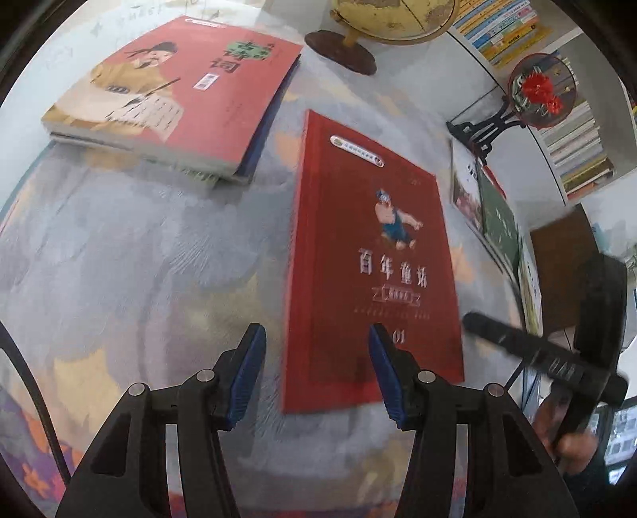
**Hey, which is nearer the camera, pixel <192, 241> or pixel <303, 220>? Use a full sentence.**
Weighing pixel <192, 241> against pixel <303, 220> for camera distance, the nearer is pixel <192, 241>.

**What is the distance between the camera and pixel <254, 161>? No need to be exact. Use a full sentence.**
Along the camera's viewing axis, pixel <254, 161> is 14 cm out.

**How far into the scene is pixel <169, 91>, counting from the camera? No need to be exact. Use a full sentence.**
Pixel <169, 91> lies at roughly 11 cm from the camera.

**Checking: how far is pixel <286, 238> from my camera right now? No need to be exact. Use a full sentence.**
Measured from the camera, pixel <286, 238> is 14 cm away.

